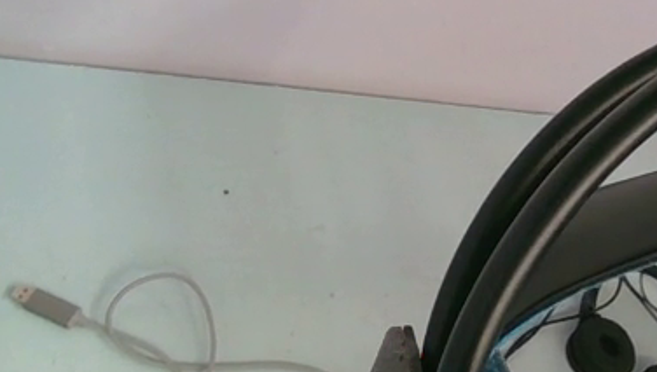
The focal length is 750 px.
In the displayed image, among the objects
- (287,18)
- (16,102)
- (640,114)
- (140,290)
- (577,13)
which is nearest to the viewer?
(640,114)

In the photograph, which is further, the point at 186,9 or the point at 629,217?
the point at 186,9

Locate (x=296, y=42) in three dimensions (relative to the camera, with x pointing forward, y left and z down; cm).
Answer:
(77.6, 2.7, -14.1)

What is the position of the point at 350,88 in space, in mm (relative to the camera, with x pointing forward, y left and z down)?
(842, -28, -106)

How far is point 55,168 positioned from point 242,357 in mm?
221

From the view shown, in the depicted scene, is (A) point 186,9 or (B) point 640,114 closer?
(B) point 640,114

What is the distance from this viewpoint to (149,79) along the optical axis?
760 millimetres

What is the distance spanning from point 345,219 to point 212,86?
0.618ft

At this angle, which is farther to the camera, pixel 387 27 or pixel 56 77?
pixel 387 27

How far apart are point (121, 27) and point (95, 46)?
0.03m

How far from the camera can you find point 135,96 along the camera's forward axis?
2.439 ft

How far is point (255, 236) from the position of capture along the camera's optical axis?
0.69 m

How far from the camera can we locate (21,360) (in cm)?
56.4

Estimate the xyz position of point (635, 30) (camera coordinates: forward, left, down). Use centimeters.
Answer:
(85.4, -36.1, -18.5)

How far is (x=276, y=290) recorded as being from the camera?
2.179ft

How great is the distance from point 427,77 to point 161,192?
0.33 m

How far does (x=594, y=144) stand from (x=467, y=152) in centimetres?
76.7

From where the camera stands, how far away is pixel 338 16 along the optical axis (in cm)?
75.8

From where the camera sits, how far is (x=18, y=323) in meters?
0.58

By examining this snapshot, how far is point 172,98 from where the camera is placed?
2.482ft

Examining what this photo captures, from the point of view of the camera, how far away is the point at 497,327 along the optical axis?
99 mm

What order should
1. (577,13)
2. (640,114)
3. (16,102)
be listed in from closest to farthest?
1. (640,114)
2. (16,102)
3. (577,13)

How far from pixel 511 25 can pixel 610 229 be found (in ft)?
2.44
